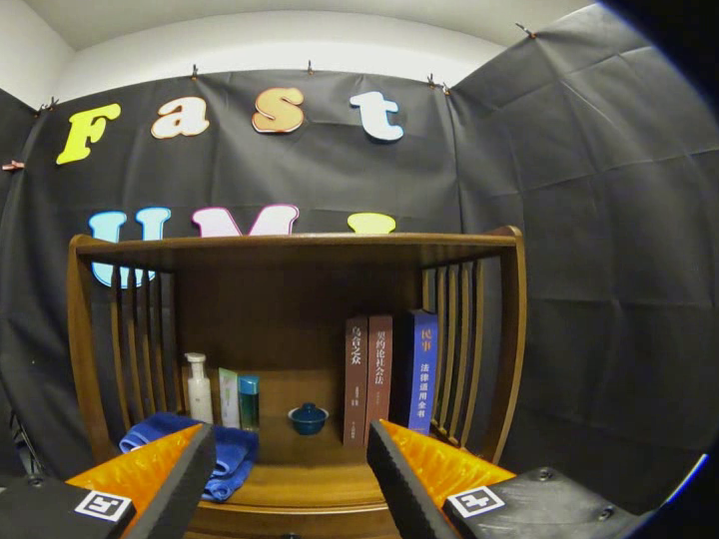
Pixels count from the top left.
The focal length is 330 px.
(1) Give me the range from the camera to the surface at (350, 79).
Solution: 1134 millimetres.
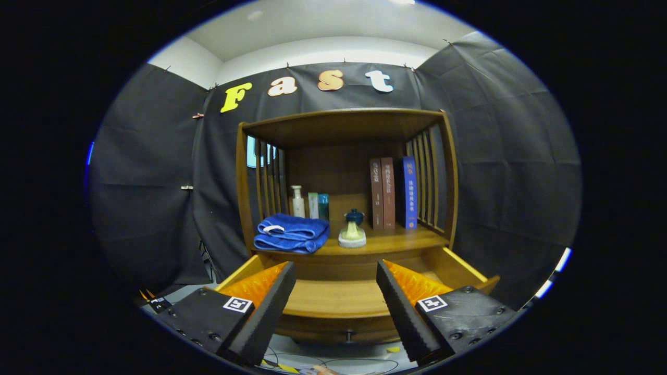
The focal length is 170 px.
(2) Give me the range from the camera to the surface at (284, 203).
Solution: 681 millimetres.
